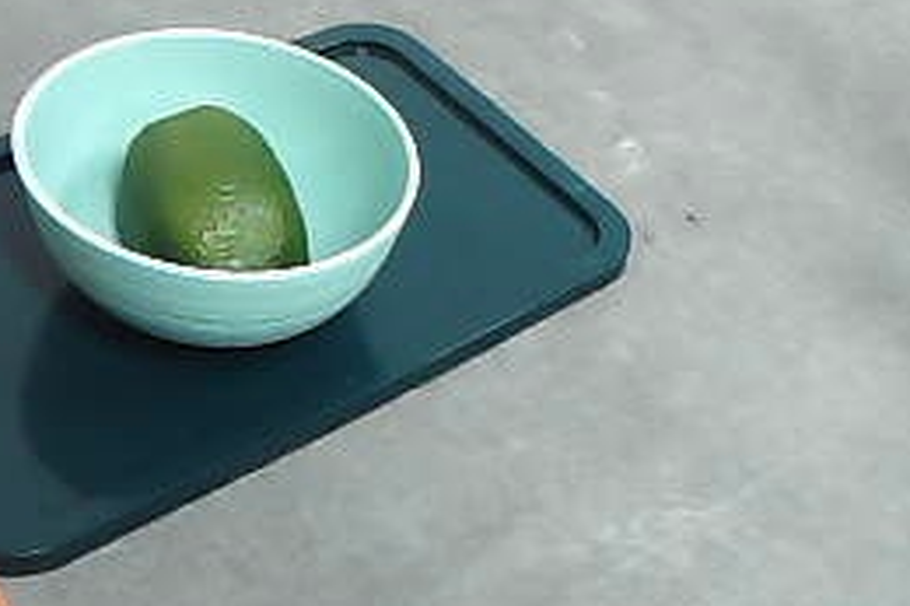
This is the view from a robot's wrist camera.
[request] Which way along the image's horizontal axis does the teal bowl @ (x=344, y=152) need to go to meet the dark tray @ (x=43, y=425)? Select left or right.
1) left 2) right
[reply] 1
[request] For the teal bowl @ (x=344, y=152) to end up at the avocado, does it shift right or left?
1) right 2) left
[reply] 2
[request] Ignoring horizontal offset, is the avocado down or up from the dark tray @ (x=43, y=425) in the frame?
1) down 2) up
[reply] 2
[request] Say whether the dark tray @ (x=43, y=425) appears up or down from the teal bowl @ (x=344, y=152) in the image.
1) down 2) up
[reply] 1
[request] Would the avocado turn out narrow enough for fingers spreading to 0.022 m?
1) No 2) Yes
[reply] 1
